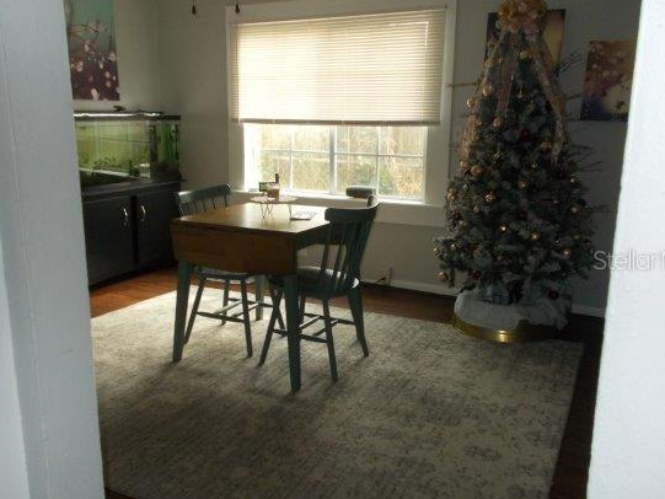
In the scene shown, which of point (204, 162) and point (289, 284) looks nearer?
point (289, 284)

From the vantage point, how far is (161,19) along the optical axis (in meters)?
5.19

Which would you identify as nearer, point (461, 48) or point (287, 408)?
point (287, 408)

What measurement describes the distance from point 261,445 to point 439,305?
85.9 inches

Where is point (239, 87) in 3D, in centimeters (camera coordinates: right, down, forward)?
(-76, -131, 491)

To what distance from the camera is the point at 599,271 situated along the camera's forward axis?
3.97 metres

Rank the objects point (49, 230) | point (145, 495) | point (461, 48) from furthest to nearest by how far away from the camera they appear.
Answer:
point (461, 48), point (145, 495), point (49, 230)

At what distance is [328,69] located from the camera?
14.8 feet

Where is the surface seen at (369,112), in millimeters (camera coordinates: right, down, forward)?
(268, -1002, 4448)

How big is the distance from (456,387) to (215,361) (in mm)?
1238

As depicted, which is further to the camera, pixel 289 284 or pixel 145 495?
pixel 289 284

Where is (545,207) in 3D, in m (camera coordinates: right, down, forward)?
(1.16, -0.23, 3.34)

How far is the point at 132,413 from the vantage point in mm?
2594

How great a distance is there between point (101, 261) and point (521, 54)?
10.3ft

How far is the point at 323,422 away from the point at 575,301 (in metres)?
2.30

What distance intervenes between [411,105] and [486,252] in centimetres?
141

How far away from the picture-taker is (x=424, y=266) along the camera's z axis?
453 centimetres

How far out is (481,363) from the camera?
10.6 ft

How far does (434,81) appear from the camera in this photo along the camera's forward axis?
4.20 m

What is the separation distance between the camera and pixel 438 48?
4146 mm

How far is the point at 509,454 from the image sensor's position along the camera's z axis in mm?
2347

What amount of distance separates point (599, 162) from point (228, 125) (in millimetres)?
2869

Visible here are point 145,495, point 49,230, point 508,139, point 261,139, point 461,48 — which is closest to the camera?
point 49,230
